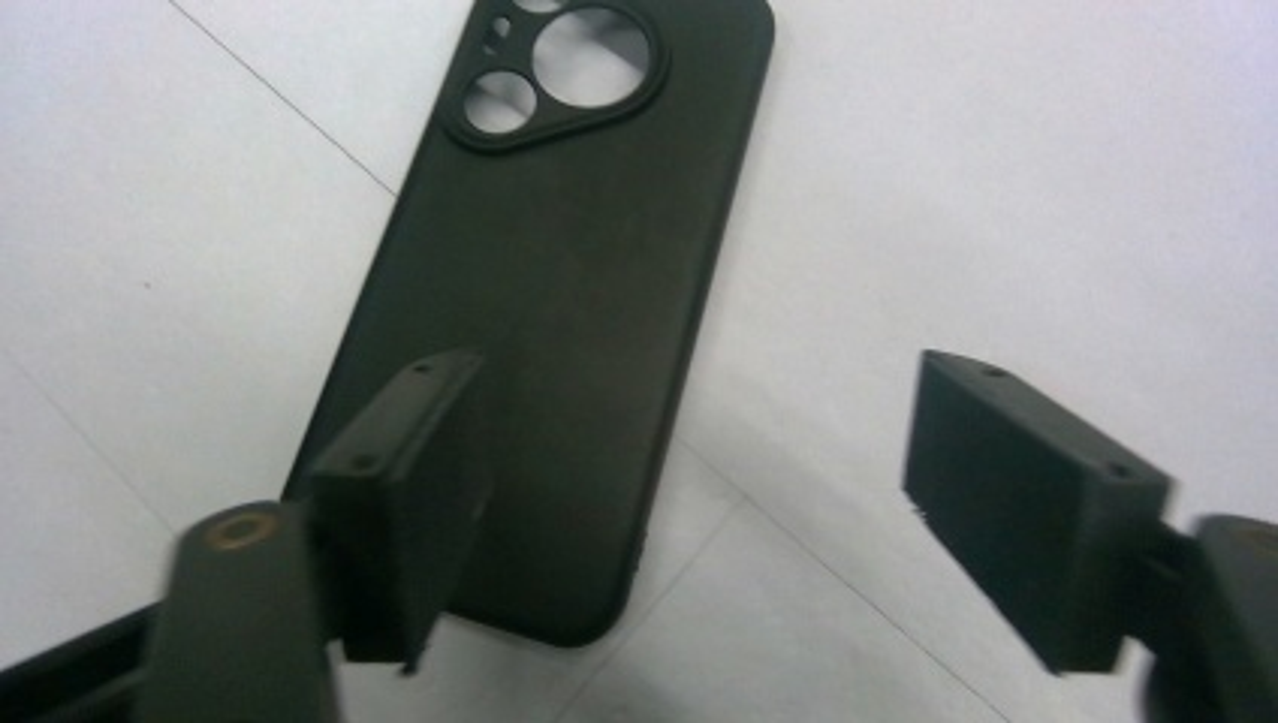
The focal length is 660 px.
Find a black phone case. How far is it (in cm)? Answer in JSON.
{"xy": [544, 263], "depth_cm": 15.1}
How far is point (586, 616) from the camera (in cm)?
13.6
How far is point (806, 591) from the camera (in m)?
0.14
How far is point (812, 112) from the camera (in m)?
0.17
